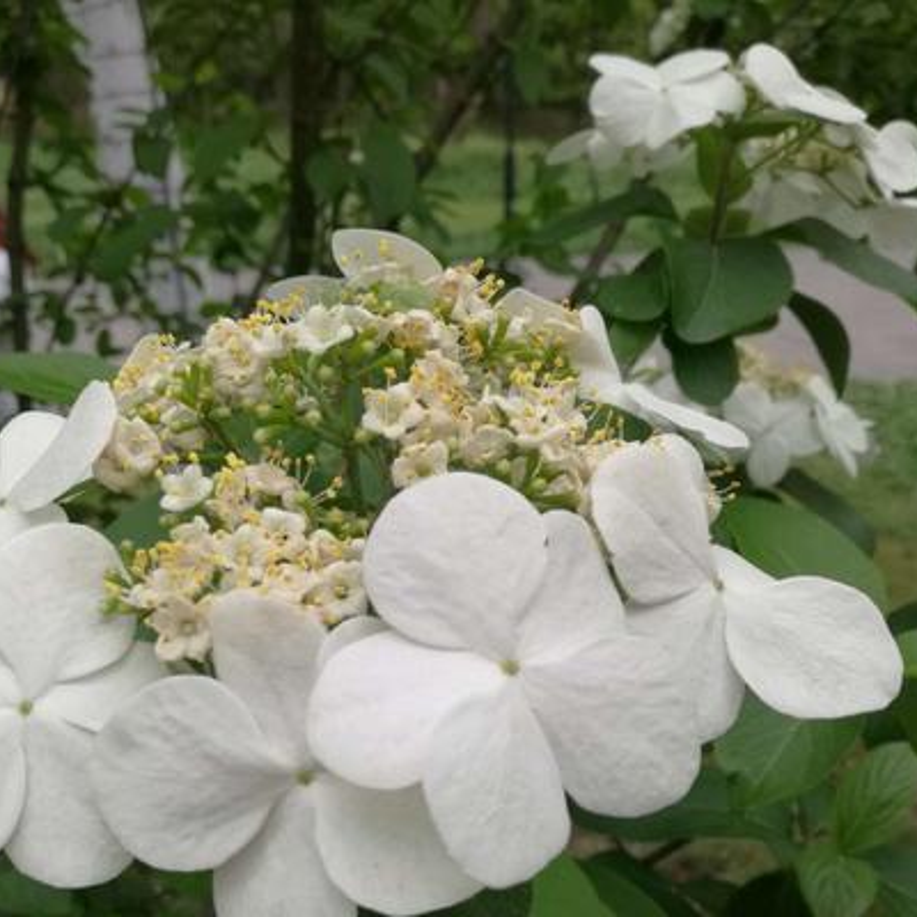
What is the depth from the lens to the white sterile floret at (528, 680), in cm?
11.4
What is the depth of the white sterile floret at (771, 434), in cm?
34.7
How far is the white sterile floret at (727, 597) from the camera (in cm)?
13.2
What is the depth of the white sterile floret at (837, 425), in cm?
48.4
